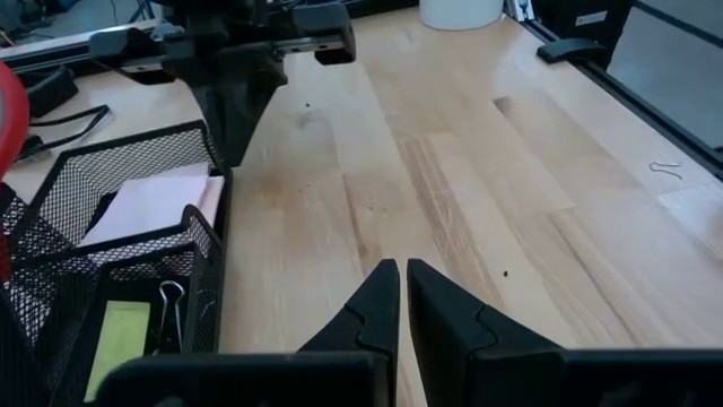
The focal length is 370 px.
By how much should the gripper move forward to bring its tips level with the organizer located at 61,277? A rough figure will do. 3 in
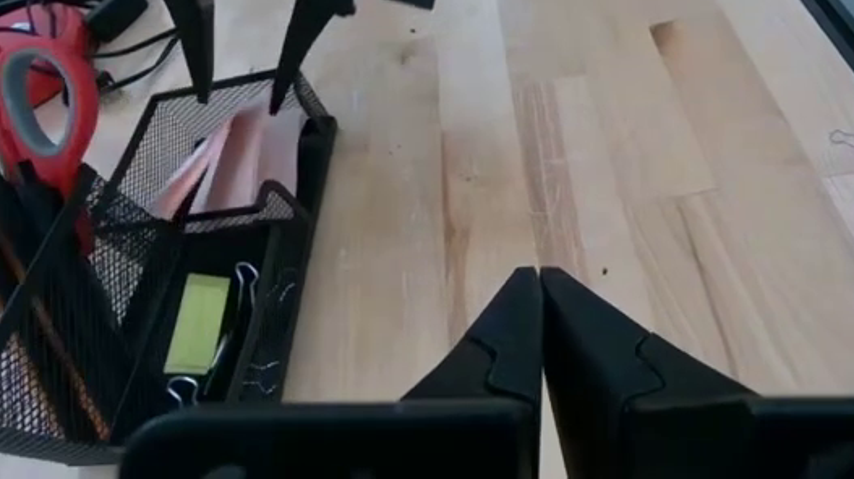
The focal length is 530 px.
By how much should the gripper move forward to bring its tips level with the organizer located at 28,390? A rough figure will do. 3 in
